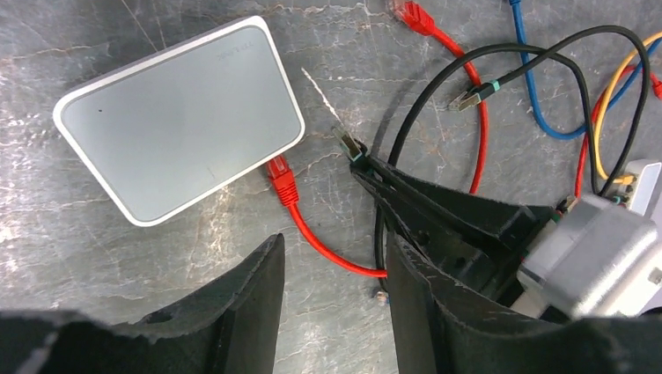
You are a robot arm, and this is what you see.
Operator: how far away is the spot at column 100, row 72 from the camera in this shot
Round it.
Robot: 18 centimeters.
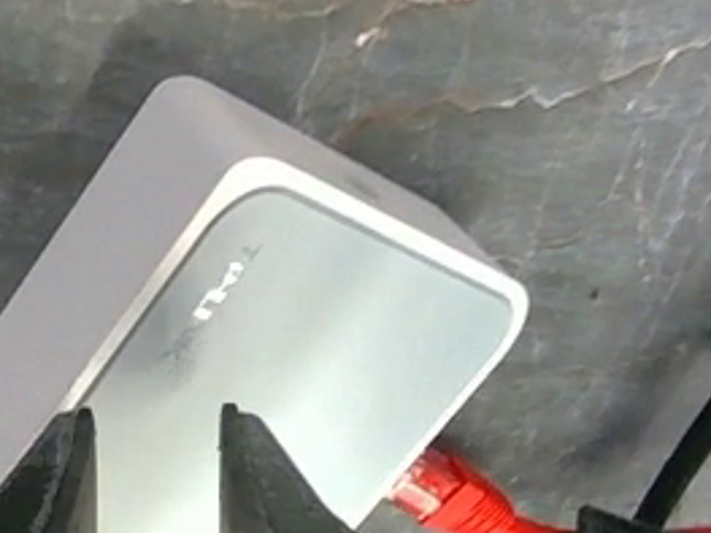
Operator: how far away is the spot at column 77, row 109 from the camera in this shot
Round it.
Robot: 15 centimeters.
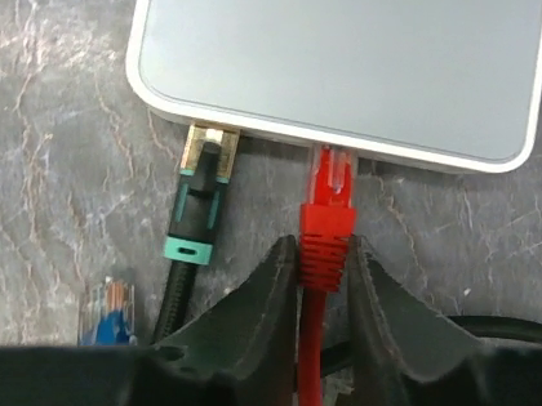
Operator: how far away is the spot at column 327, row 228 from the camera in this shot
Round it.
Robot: 14 centimeters.
